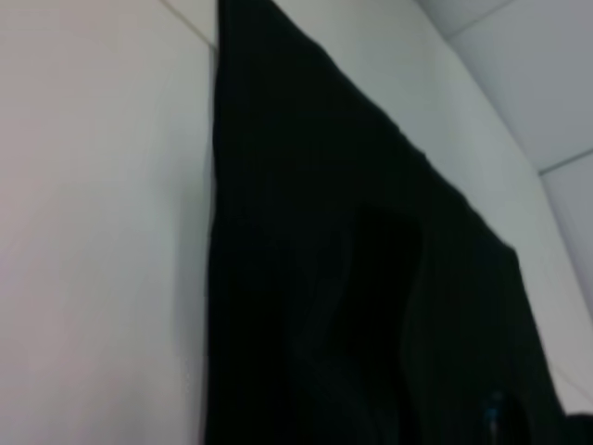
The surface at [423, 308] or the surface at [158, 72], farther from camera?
surface at [423, 308]
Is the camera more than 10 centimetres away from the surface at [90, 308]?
Yes
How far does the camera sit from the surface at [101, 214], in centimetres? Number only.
21.7
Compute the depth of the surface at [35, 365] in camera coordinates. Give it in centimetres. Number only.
17.3
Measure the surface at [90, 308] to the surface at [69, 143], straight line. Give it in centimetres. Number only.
6.7
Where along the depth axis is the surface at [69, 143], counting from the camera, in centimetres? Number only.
21.9
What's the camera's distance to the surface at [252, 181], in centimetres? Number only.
30.1
